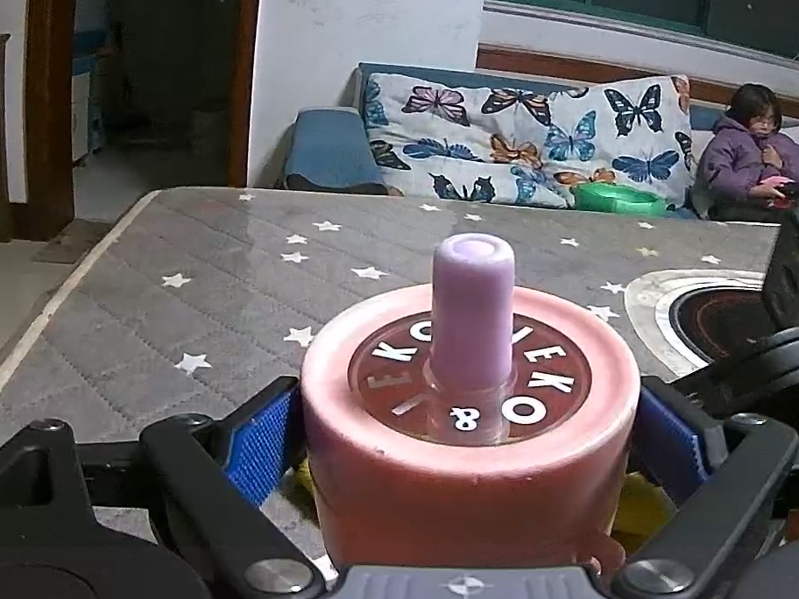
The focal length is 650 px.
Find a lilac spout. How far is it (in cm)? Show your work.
Position in the image: (473, 312)
Opposite edges: (431, 311), (511, 314)
Size in the image = sqrt((511 - 431)^2 + (314 - 311)^2) = 80 px
Physical size: about 1.3 cm
Distance from the camera = focal length * physical size / size in the image = 650 * 1.3 / 80 = 10.6 cm
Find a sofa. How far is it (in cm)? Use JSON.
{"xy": [511, 141], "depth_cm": 203.8}
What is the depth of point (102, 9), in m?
3.34
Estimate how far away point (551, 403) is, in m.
0.11
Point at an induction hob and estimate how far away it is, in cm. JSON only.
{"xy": [695, 316], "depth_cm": 52.0}
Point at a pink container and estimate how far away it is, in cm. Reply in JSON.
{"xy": [471, 447], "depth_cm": 9.7}
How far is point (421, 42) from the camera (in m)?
2.15
